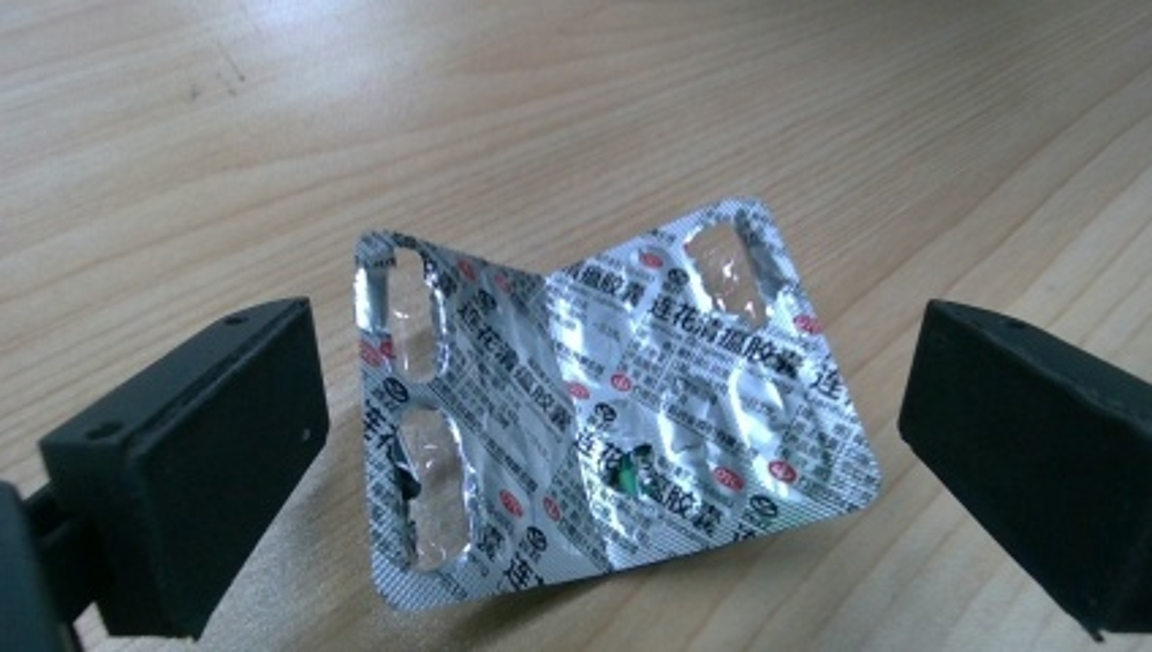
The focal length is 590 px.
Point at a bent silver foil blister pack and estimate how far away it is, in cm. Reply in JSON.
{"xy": [628, 392], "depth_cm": 10.6}
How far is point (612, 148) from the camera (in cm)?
14.3
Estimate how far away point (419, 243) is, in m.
0.100
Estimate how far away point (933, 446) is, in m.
0.086
